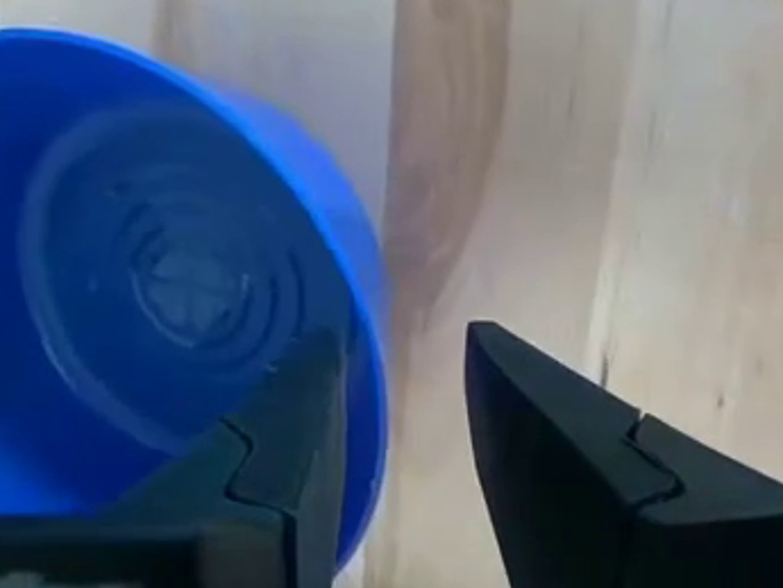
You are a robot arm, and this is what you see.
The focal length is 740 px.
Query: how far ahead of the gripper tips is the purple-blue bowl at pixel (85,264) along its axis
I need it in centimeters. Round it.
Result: Close to 7 cm.
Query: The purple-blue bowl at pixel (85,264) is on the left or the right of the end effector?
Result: Left, as far as I can tell.
